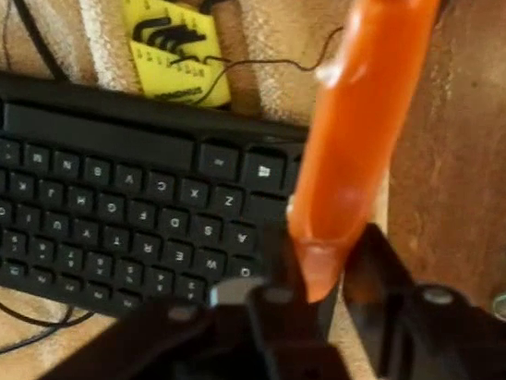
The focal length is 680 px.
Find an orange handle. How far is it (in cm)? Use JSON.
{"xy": [379, 54], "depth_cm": 12.0}
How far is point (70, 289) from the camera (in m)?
0.405
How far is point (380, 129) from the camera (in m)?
0.130
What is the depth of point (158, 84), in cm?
35.8
